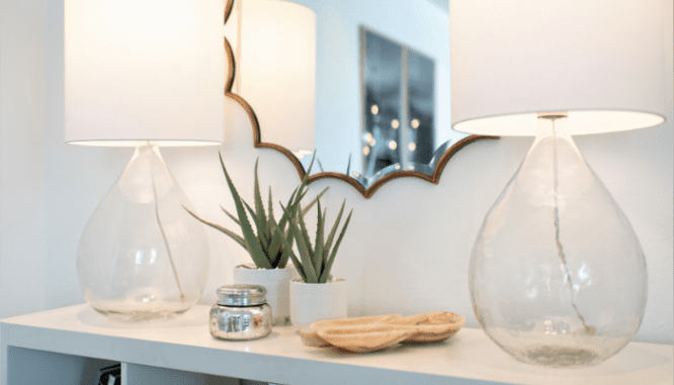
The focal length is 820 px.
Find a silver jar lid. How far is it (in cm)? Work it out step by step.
Position in the image: (241, 295)
Opposite edges: (218, 295), (266, 293)
Size in pixels = sqrt((266 - 218)**2 + (295 - 293)**2) = 48 px
Actual size ~ 7.5 cm
Depth = focal length * actual size / size in pixels = 820 * 7.5 / 48 = 128.1 cm
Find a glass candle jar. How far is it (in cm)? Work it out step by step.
Position in the image: (241, 313)
Opposite edges: (209, 322), (268, 305)
Size in pixels = sqrt((268 - 209)**2 + (322 - 305)**2) = 61 px
Actual size ~ 9.5 cm
Depth = focal length * actual size / size in pixels = 820 * 9.5 / 61 = 127.7 cm
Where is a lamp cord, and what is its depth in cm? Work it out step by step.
Position in the image: (559, 242)
Opposite edges: (553, 118), (585, 332)
Size in pixels = sqrt((585 - 553)**2 + (332 - 118)**2) = 216 px
Actual size ~ 28.5 cm
Depth = focal length * actual size / size in pixels = 820 * 28.5 / 216 = 108.2 cm
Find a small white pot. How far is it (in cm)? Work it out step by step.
Position in the image: (272, 287)
Opposite edges: (248, 265), (289, 314)
Size in pixels = sqrt((289 - 248)**2 + (314 - 265)**2) = 64 px
Actual size ~ 11.1 cm
Depth = focal length * actual size / size in pixels = 820 * 11.1 / 64 = 142.2 cm
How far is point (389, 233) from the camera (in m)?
1.47
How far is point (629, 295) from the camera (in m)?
1.07
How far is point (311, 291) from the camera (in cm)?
132.2
